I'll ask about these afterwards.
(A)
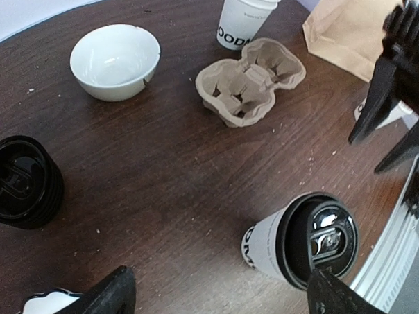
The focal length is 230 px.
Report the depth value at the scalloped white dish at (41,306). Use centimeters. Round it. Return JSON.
{"result_cm": 15}
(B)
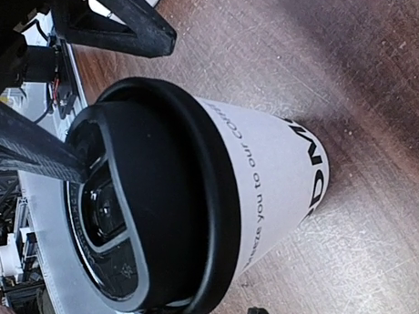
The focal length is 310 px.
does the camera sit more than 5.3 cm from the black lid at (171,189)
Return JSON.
{"result": true}
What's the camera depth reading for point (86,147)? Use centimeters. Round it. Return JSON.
{"result_cm": 9}
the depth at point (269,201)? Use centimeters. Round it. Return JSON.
{"result_cm": 10}
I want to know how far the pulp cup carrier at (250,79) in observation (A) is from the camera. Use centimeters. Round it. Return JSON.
{"result_cm": 33}
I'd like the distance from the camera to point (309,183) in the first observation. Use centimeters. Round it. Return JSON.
{"result_cm": 33}
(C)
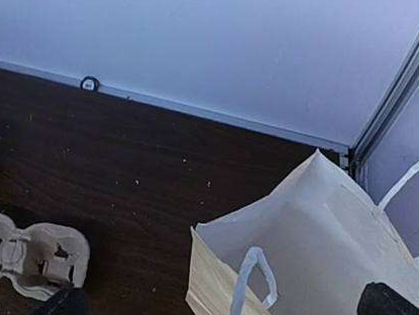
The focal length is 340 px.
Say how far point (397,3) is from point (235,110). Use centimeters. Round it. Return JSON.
{"result_cm": 34}
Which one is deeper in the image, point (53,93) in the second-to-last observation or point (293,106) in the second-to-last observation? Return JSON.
{"result": "point (53,93) in the second-to-last observation"}
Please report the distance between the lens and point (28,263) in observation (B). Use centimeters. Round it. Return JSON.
{"result_cm": 80}
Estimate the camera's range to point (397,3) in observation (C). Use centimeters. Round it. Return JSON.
{"result_cm": 40}
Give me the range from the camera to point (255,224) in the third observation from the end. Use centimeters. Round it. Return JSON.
{"result_cm": 27}
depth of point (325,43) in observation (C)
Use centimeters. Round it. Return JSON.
{"result_cm": 48}
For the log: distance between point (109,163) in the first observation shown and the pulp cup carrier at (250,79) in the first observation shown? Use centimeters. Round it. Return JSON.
{"result_cm": 23}
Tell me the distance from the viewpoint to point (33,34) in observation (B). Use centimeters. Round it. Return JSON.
{"result_cm": 54}
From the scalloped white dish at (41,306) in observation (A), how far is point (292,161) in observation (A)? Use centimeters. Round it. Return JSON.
{"result_cm": 37}
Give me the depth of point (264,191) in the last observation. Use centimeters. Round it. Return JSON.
{"result_cm": 55}
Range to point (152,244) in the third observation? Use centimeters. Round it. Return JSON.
{"result_cm": 48}
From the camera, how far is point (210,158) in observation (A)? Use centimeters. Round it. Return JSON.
{"result_cm": 31}
